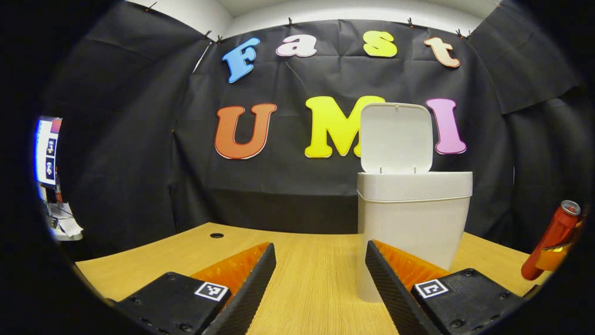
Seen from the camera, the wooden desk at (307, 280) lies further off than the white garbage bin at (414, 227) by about 134 mm.
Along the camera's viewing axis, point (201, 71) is 848 mm out.
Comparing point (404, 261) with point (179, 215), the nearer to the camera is point (404, 261).
